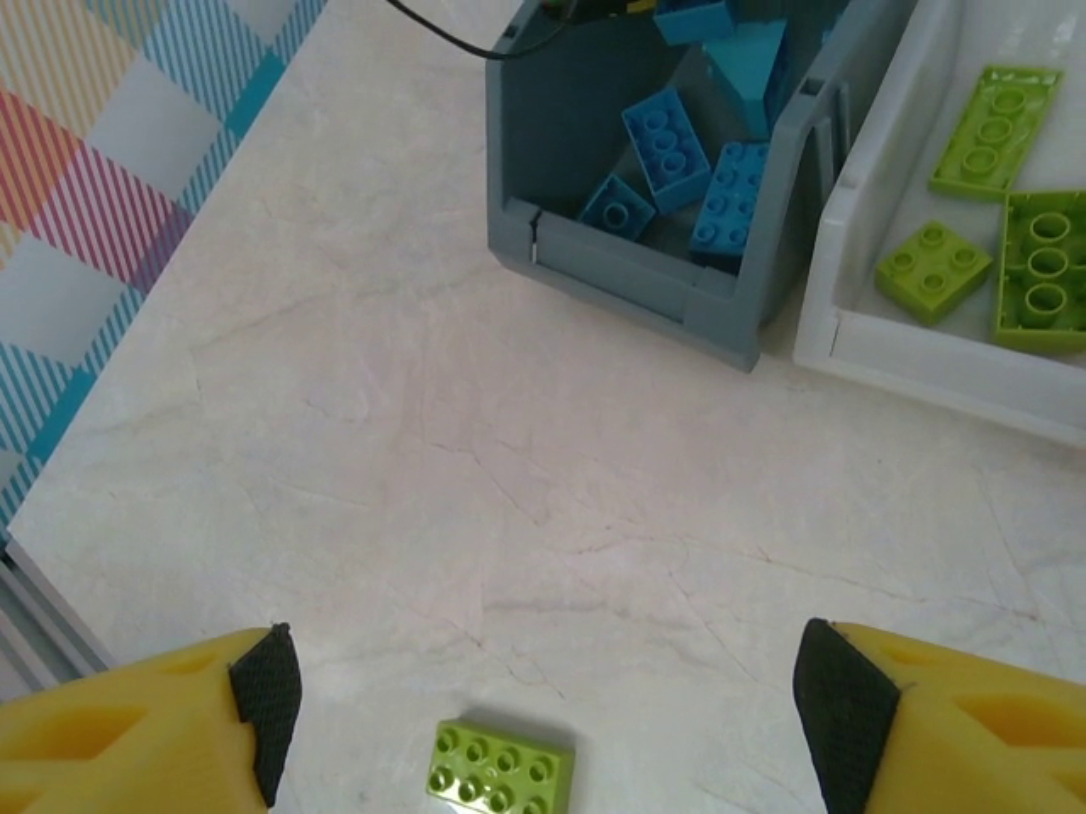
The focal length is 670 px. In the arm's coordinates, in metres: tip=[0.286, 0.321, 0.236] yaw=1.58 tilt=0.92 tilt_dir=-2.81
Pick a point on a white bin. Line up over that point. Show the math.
White bin: pixel (925, 377)
Where the gripper would land: (747, 676)
Error right in the picture ≈ 0.085 m
Error up in the picture ≈ 0.106 m
Picture right, in the arm's axes = (cos(yaw), sin(yaw)) = (cos(1.58), sin(1.58)) = (-0.009, 1.000)
Picture up, in the arm's axes = (-sin(yaw), cos(yaw)) = (-1.000, -0.009)
Move = error right × picture right + error up × picture up = 0.085 × (-0.009, 1.000) + 0.106 × (-1.000, -0.009) = (-0.107, 0.084) m
Goal = tip + move = (0.286, 0.321) + (-0.107, 0.084) = (0.179, 0.405) m
Length of the move = √((-0.107)² + 0.084²) = 0.136 m
Lined up before the move (within 0.02 m)? 0.136 ≥ 0.02, so no
